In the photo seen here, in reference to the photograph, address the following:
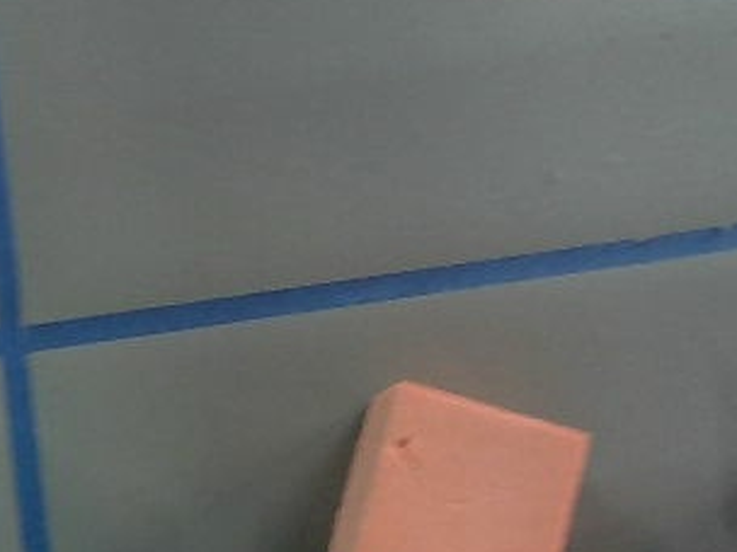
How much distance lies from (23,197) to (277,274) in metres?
0.10

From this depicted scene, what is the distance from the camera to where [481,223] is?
43.1 centimetres

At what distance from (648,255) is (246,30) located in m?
0.17

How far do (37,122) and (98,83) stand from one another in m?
0.03

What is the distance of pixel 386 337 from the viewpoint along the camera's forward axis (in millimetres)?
417

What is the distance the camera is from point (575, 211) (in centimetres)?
43.8

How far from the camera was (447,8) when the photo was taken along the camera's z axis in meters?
0.45

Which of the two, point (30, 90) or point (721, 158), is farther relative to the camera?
point (721, 158)

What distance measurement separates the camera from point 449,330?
42.1cm

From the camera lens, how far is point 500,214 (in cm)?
43.3

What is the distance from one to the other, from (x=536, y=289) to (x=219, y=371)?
4.81 inches

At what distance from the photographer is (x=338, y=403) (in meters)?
0.41

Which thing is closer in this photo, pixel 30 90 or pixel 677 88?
pixel 30 90

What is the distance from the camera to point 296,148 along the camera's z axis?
0.42 m

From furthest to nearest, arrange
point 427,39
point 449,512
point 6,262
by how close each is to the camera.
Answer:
point 427,39
point 6,262
point 449,512

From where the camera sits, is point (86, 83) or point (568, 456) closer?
point (568, 456)

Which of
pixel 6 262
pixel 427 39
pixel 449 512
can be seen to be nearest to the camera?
pixel 449 512

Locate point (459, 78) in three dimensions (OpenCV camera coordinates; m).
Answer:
(0.034, -0.074, 0.441)

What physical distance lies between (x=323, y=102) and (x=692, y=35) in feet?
0.48

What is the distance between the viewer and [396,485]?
0.35 m

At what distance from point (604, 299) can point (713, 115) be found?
8.5cm

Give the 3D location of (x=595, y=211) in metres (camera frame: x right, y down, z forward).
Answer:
(0.084, -0.024, 0.440)

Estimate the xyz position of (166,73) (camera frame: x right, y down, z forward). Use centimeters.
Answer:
(-7.6, -7.6, 42.2)
